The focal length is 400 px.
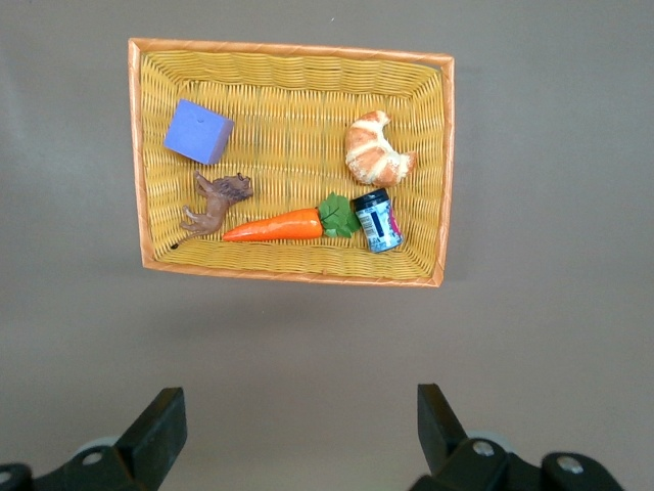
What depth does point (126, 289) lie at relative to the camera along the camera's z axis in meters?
0.58

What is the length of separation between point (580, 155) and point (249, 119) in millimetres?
459

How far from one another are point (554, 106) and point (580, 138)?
0.190ft

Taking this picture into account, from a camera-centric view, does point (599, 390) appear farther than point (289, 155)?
Yes

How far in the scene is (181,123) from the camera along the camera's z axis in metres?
0.48

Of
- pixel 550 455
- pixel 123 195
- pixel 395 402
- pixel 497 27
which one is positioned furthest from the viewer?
pixel 395 402

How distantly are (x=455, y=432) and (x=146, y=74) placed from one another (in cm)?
52.0

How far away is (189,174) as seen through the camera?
0.55m

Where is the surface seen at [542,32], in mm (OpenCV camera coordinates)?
(283, -285, 520)

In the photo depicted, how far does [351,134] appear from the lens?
51.3 centimetres

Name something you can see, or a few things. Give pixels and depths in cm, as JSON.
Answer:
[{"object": "yellow tray", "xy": [294, 264], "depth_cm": 52.6}]

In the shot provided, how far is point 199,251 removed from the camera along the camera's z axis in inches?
21.08

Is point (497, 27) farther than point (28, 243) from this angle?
No

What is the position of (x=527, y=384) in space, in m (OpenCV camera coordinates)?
(0.300, 0.207, 0.593)

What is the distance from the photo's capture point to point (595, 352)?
584 millimetres

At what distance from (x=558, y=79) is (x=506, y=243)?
9.11 inches

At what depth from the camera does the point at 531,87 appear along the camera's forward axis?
53.1 centimetres

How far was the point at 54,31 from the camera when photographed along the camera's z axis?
534mm
